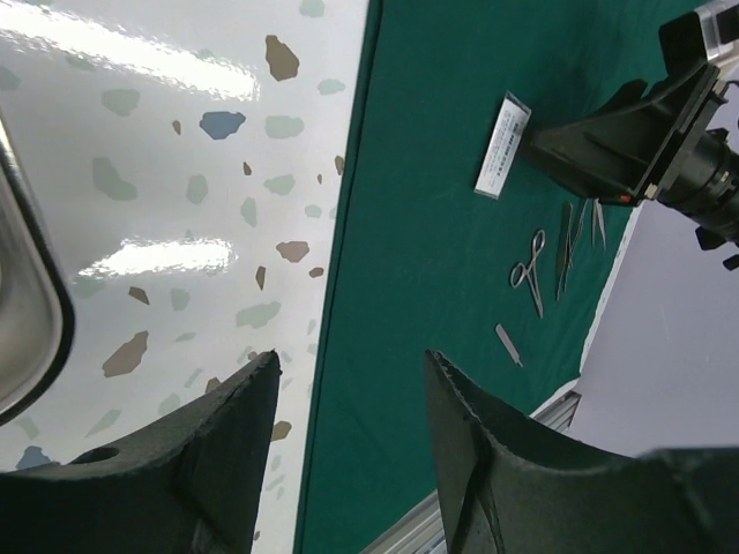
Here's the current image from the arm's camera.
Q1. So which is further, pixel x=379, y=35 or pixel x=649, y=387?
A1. Pixel x=649, y=387, I'd say.

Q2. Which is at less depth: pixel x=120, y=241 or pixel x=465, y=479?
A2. The closer one is pixel x=465, y=479.

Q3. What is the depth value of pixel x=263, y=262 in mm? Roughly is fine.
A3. It's about 219 mm away.

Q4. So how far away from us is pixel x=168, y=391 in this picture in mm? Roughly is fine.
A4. I'd estimate 205 mm.

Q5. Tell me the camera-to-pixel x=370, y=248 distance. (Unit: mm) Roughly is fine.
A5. Looks like 271 mm.

